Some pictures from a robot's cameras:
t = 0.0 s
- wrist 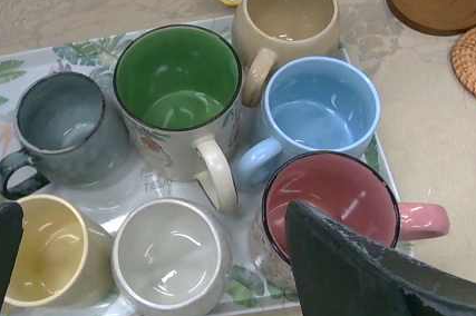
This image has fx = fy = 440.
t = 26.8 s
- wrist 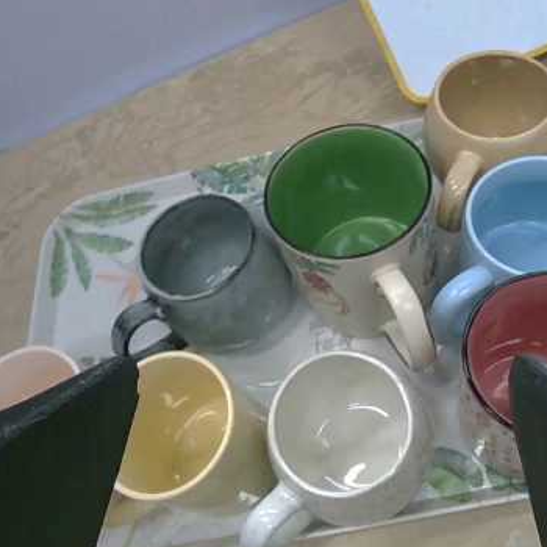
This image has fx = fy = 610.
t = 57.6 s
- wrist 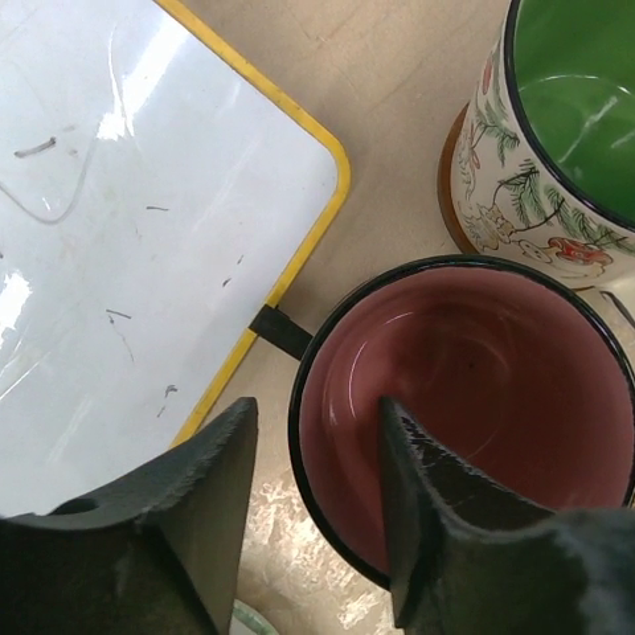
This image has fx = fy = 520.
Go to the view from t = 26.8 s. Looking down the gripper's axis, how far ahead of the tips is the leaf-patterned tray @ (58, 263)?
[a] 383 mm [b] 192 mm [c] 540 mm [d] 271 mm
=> [d] 271 mm
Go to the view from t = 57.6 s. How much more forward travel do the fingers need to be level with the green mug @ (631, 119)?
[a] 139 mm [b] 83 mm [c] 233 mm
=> [a] 139 mm
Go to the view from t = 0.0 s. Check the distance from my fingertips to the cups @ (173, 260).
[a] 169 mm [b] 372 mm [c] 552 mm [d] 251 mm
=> [d] 251 mm
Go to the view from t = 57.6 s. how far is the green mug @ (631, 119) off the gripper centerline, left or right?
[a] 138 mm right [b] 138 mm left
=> [a] 138 mm right
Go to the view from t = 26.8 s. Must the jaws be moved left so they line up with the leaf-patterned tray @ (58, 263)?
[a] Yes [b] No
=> [a] Yes
